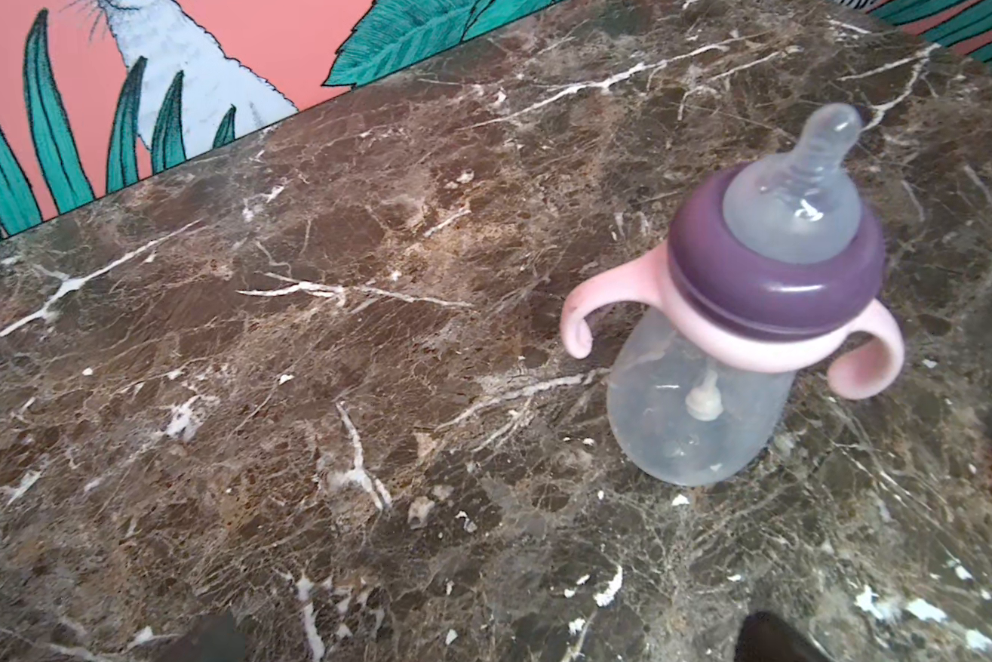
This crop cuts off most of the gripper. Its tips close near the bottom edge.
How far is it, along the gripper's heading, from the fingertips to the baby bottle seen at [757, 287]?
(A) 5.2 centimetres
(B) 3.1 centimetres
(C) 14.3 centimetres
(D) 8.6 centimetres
(D) 8.6 centimetres
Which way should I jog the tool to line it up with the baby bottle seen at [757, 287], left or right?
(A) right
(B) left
(A) right
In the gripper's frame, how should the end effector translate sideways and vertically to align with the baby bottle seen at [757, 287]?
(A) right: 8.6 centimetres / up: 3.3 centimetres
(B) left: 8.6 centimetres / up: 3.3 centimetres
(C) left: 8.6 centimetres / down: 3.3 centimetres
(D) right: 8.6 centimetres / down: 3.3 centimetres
(A) right: 8.6 centimetres / up: 3.3 centimetres
